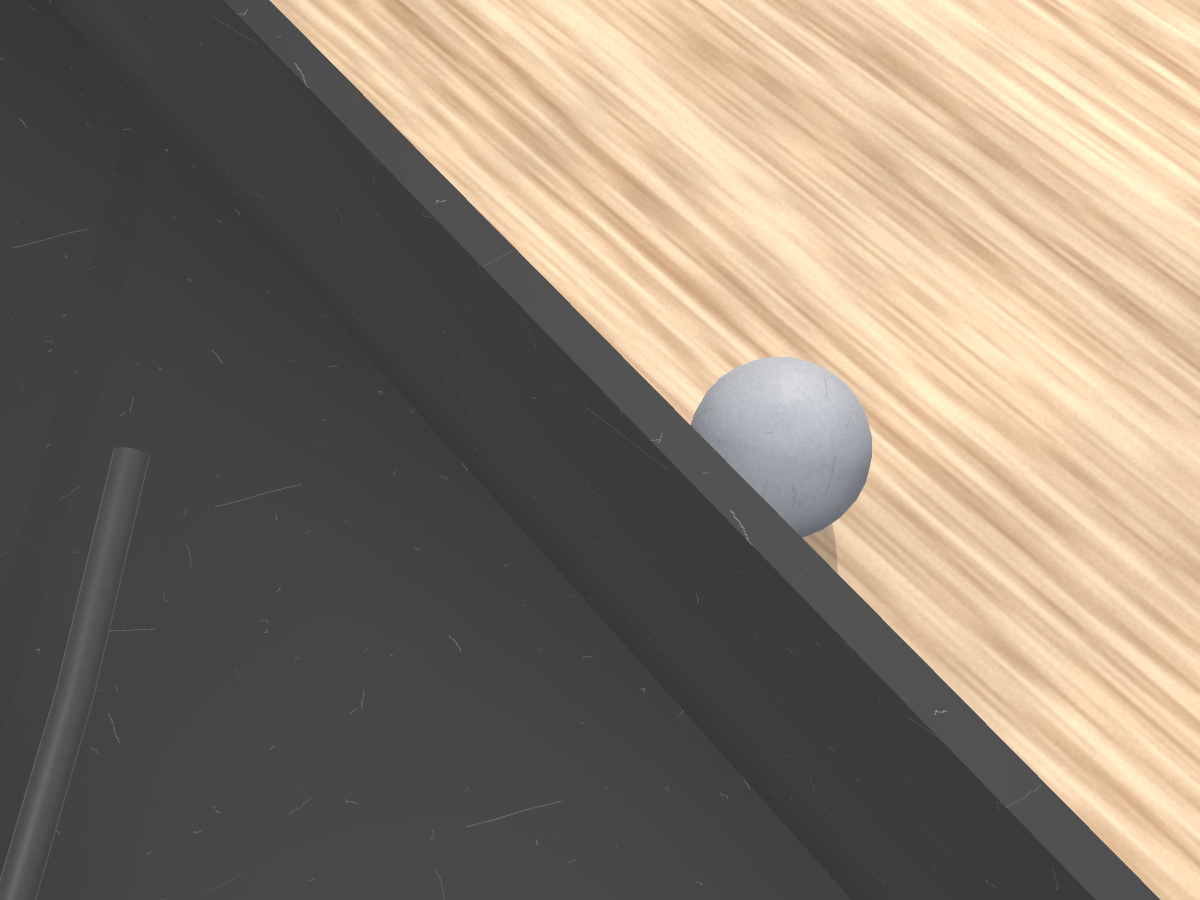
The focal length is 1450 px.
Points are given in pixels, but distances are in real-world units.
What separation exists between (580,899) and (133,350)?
5.84 inches

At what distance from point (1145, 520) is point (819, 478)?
69mm

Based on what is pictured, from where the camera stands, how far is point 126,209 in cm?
32.3

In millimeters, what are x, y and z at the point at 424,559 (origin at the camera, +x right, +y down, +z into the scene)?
(-34, 21, 282)

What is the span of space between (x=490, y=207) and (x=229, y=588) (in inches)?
3.95

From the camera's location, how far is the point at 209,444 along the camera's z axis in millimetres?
297

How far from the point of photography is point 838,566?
278mm

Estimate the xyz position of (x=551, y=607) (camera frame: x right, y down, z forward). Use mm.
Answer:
(-9, 30, 276)

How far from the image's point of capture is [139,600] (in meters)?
0.284

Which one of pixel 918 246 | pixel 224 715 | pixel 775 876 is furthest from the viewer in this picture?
pixel 918 246

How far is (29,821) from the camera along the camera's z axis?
23.1 cm

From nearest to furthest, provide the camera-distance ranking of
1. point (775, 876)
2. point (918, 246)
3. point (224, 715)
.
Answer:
point (775, 876), point (224, 715), point (918, 246)

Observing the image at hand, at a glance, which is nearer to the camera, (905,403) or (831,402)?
(831,402)

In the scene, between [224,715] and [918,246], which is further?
[918,246]

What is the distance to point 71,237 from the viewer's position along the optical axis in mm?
322

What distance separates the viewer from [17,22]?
0.349m

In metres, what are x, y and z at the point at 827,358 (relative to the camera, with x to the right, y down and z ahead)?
(0.047, -0.019, 0.297)

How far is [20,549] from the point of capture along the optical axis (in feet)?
0.953

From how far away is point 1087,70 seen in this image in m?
0.321

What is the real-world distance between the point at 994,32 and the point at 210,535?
204 mm

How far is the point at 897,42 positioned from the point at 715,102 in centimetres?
4.4

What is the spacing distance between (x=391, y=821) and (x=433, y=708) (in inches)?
0.85
